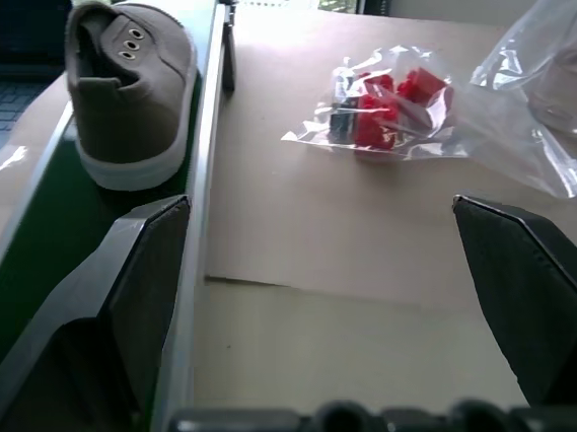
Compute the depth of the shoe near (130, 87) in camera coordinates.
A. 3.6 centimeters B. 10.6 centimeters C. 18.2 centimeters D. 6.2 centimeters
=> C
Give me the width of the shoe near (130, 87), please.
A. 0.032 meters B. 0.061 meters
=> B
